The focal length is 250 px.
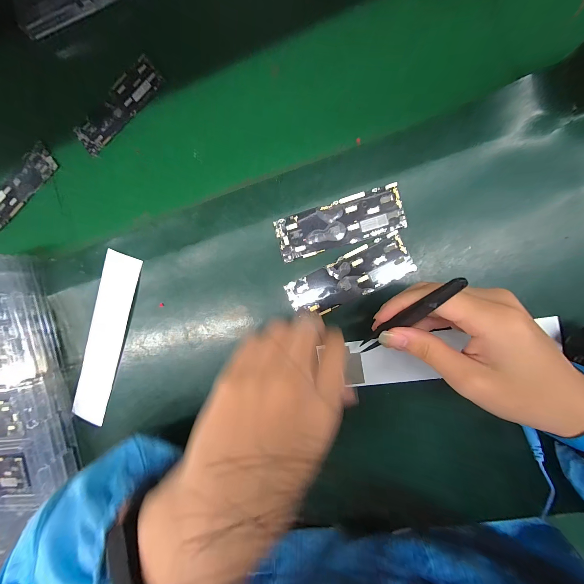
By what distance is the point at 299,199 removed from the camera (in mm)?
251

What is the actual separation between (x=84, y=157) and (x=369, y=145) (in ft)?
1.094

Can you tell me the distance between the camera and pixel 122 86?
0.929ft

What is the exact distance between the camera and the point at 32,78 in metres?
0.383

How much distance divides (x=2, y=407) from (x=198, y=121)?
0.416 metres

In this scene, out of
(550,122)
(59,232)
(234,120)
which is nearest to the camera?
(550,122)

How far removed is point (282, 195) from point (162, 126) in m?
0.176

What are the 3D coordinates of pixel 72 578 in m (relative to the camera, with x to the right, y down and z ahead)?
(-0.136, 0.177, 0.153)

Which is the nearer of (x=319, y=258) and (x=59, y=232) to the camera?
(x=319, y=258)

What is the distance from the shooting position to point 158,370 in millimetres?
291

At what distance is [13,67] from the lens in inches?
14.49

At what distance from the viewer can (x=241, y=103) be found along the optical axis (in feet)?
0.907

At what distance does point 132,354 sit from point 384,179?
34.0 cm

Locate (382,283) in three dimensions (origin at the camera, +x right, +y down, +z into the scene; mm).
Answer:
(89, -8, 243)

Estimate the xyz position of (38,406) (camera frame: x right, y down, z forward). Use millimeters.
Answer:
(-296, 133, 289)

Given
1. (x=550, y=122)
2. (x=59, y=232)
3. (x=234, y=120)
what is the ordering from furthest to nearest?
(x=59, y=232) > (x=234, y=120) > (x=550, y=122)

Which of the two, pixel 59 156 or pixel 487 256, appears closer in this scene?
pixel 487 256

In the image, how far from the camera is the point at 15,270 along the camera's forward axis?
0.289 metres

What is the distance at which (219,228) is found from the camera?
268 mm

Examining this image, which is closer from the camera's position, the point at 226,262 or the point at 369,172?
the point at 369,172

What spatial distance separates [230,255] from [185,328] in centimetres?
10.1

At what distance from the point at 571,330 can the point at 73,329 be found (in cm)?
54.4

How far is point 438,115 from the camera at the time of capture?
22.7 centimetres
